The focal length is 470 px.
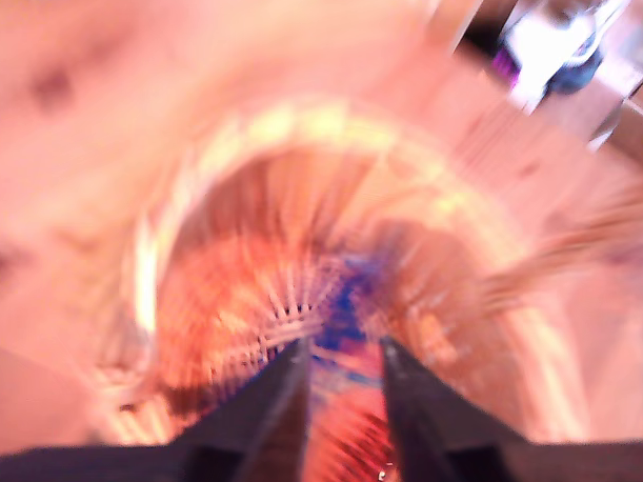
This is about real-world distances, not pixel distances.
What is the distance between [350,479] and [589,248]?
0.907 ft

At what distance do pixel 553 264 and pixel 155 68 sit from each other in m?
0.37

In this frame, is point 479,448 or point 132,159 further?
point 132,159

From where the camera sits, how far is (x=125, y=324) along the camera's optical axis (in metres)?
0.30

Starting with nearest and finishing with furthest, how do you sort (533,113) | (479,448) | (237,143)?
(479,448) → (237,143) → (533,113)

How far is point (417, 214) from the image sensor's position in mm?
276

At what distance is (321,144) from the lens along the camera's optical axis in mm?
261

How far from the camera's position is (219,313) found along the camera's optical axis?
0.980 feet

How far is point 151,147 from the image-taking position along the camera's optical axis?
14.65 inches

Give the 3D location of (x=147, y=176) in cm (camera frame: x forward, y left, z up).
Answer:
(35.9, 13.0, 4.8)

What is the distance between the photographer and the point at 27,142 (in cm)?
35.6

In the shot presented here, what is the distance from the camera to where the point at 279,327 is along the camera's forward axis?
0.30 meters

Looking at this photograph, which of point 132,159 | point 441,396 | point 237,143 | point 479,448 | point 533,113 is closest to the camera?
point 479,448

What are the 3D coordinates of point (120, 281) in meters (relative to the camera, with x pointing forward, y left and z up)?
(0.315, 0.132, -0.027)

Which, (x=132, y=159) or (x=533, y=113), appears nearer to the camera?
(x=132, y=159)

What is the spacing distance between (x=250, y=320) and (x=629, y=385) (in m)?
0.28

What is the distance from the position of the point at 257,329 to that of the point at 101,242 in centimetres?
12.5

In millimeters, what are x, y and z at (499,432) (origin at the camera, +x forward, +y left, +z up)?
(81, -30, -33)

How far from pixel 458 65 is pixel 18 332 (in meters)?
0.44

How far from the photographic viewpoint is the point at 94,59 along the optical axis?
408 mm

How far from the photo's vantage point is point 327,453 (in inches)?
10.64

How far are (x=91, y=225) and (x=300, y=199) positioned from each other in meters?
0.15

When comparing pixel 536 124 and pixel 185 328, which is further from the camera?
pixel 536 124
